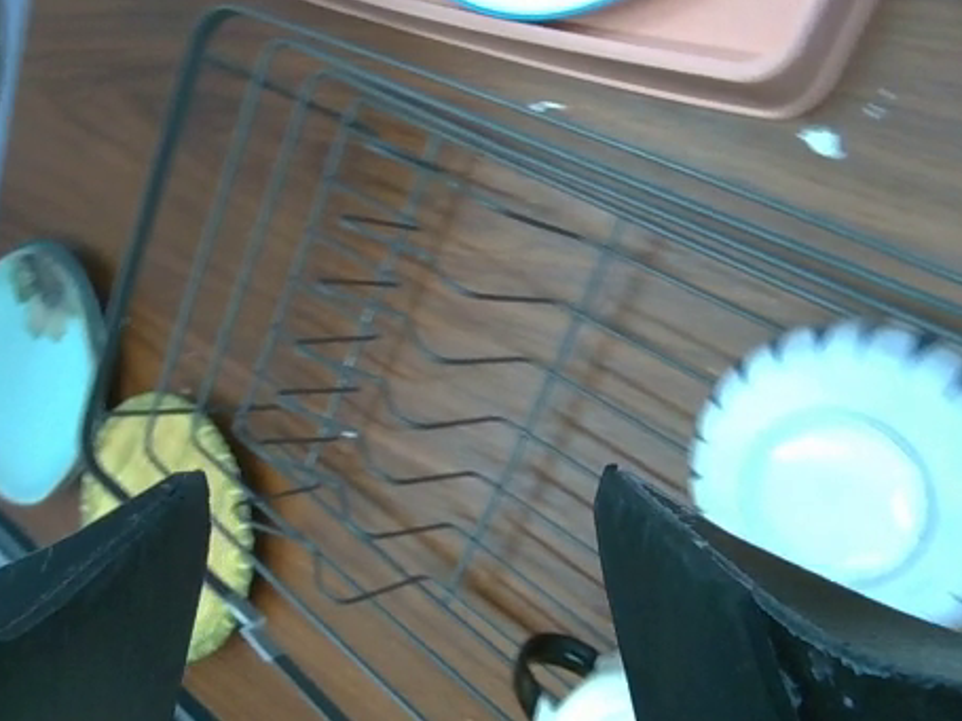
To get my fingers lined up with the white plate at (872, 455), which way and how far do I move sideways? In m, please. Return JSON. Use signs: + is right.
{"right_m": 0.142}
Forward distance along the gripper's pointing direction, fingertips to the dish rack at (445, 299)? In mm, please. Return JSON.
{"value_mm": 226}
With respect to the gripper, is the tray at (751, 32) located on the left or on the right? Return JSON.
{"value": "right"}
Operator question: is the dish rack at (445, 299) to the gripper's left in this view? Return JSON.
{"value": false}
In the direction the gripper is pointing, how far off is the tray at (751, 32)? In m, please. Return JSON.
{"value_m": 0.226}
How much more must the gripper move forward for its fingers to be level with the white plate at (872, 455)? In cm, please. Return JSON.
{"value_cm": 5.9}
